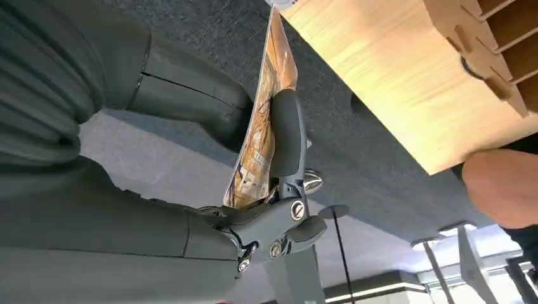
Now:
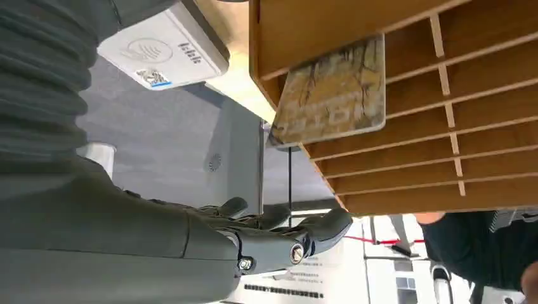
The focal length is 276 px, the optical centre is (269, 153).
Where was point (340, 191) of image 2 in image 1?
[522, 76]
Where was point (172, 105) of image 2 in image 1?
[212, 182]
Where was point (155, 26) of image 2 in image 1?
out of view
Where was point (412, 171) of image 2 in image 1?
out of view
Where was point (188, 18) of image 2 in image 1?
out of view
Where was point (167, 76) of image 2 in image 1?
out of view
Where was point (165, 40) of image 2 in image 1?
out of view
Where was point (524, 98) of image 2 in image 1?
out of view
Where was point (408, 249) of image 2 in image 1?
out of view
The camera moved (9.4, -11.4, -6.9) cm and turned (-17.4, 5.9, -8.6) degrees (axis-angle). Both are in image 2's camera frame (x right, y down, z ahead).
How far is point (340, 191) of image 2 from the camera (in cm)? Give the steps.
Match in image 1: (522, 76)
Lens distortion: small
With the camera's turn undone = (522, 76) rotated by (17.4, -5.9, 8.6) degrees = (513, 27)
Shift in x = 513 - 340 = 173 px
Pixels from centre = 513 - 269 = 244 px
Depth = (focal length · move right - pixels from centre · move ahead) / shift = (276 · 9.4 - 244 · (-6.9)) / 173 = (2594.4 - (-1683.6)) / 173 = 4278 / 173 = 24.7 cm
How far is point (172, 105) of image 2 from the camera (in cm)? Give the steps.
Match in image 1: (212, 182)
Lens distortion: small
With the camera's turn undone = (212, 182) rotated by (17.4, -5.9, 8.6) degrees = (183, 86)
Shift in y = 86 - 105 = -19 px
Pixels from centre = 86 - 153 = -67 px
Depth = (focal length · move down - pixels from centre · move ahead) / shift = (276 · (-11.4) - (-67) · (-6.9)) / (-19) = (-3146.4 - 462.3) / (-19) = -3608.7 / (-19) = 189.9 cm
